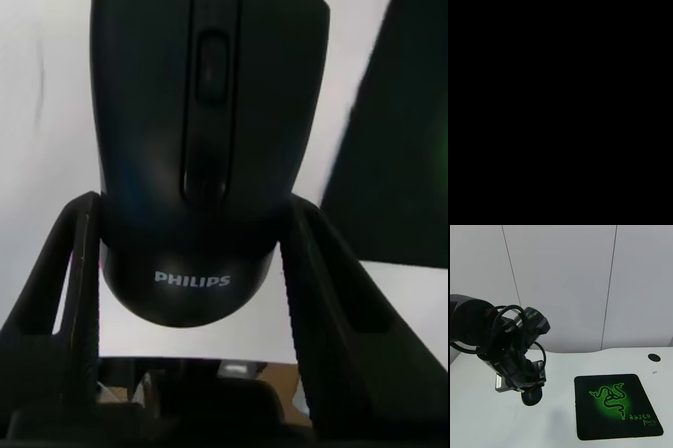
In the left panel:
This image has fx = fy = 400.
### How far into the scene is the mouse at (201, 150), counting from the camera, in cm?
The mouse at (201, 150) sits about 9.4 cm away.

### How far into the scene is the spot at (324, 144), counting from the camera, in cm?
The spot at (324, 144) sits about 30.5 cm away.

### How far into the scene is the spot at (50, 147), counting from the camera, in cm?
The spot at (50, 147) sits about 25.4 cm away.

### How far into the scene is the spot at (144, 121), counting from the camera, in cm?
The spot at (144, 121) sits about 9.1 cm away.

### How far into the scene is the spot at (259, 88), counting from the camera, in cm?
The spot at (259, 88) sits about 9.3 cm away.

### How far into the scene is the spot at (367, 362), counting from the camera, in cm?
The spot at (367, 362) sits about 7.8 cm away.

